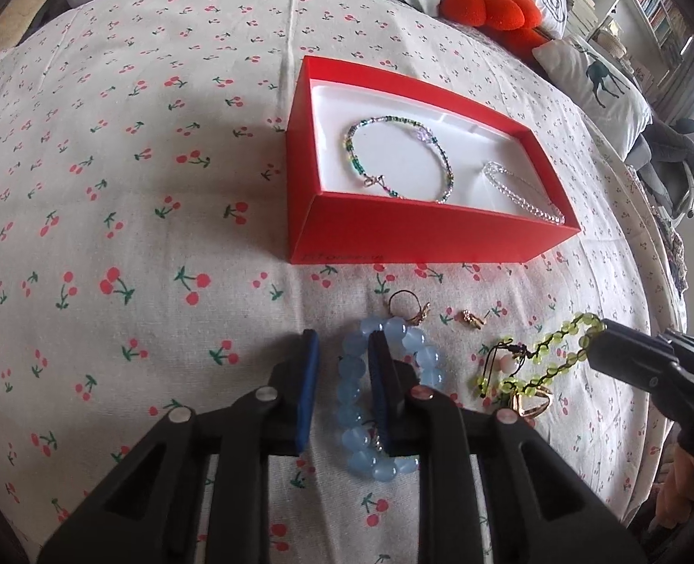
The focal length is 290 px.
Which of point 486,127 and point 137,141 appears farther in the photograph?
point 486,127

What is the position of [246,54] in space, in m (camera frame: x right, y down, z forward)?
(-0.083, -0.188, 0.169)

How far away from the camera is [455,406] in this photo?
0.238ft

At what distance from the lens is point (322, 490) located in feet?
0.310

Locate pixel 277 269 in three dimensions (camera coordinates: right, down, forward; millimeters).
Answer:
(-31, -5, 125)

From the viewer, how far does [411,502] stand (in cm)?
10.1

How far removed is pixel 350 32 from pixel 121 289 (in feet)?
1.019

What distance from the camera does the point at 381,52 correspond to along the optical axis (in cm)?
22.1

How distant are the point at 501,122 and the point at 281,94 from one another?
0.517ft

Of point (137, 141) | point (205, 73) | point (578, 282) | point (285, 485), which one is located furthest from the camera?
point (578, 282)

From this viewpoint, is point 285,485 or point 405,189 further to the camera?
point 405,189

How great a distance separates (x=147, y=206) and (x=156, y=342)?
6.5cm

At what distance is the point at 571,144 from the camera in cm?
34.2

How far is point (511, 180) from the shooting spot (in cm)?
16.1

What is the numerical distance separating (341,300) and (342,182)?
0.173 feet

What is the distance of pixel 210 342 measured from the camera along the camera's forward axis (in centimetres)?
10.1

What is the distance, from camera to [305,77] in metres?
0.104

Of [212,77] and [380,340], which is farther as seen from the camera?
[212,77]

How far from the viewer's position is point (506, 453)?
54 mm

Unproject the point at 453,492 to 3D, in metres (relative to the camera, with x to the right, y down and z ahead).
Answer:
(0.023, 0.045, 0.045)

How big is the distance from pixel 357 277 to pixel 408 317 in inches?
1.28

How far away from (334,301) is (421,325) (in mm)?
47

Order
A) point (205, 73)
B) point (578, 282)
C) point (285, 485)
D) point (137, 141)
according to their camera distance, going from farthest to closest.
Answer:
point (578, 282), point (205, 73), point (137, 141), point (285, 485)
